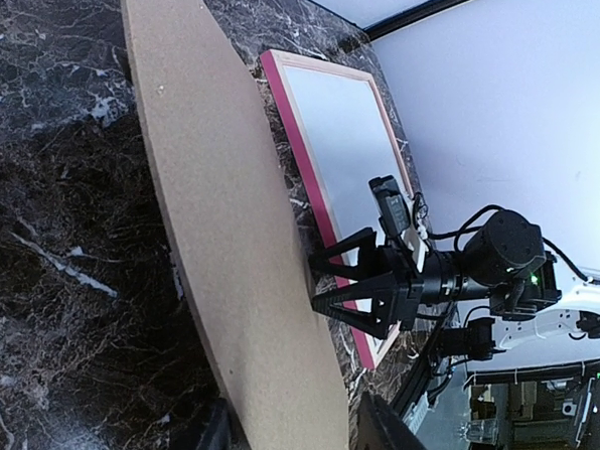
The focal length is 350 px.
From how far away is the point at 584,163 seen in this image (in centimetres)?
61.0

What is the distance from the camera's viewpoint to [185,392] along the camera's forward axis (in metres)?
0.24

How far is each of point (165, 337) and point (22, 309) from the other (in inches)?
4.28

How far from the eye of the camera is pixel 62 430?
0.515 feet

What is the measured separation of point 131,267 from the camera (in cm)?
22.8

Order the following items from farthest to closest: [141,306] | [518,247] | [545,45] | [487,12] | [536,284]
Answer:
[487,12] → [545,45] → [536,284] → [518,247] → [141,306]

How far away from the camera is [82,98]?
214mm

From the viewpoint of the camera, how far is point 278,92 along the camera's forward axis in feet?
1.33

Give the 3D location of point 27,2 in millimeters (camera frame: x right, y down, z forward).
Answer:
(-216, -181, 175)

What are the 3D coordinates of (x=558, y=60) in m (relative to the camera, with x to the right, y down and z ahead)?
(0.610, -0.386, 0.593)

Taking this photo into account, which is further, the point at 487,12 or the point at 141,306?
the point at 487,12

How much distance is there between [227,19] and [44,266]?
0.34 meters

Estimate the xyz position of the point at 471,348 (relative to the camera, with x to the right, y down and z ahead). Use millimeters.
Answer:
(360, 256, 630)

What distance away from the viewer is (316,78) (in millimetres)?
491

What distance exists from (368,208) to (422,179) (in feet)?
1.31

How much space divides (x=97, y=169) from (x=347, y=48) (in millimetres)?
579

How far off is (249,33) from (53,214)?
32.8cm

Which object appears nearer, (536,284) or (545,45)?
(536,284)

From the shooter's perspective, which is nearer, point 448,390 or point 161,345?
point 161,345

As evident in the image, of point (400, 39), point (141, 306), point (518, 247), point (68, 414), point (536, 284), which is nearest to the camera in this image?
point (68, 414)

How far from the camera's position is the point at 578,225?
0.65 m

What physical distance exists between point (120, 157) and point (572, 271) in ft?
1.65

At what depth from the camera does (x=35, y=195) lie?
7.05 inches
